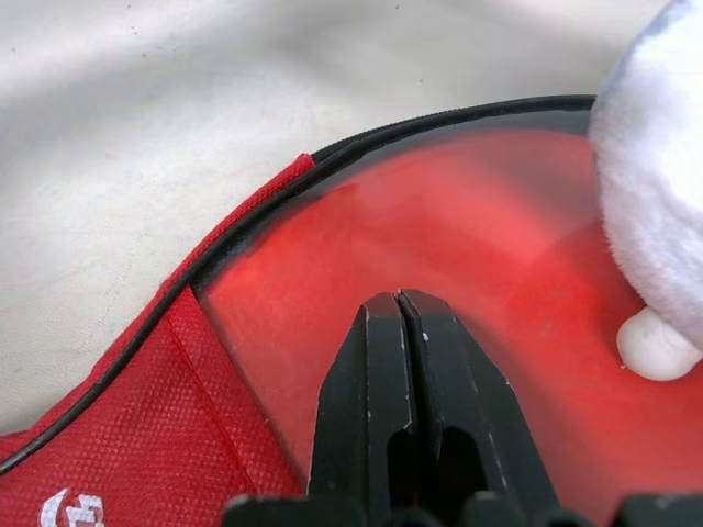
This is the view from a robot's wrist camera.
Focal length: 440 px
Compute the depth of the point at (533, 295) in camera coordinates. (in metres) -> About 0.105 m.
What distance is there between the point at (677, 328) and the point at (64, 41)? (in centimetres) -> Roughly 26.4 cm in a straight line.
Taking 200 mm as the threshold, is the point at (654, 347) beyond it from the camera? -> No
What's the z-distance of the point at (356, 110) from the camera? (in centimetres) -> Roughly 16.3 cm.
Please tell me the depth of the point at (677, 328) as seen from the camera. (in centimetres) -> I'd say 8.2 cm.
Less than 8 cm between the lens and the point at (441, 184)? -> No
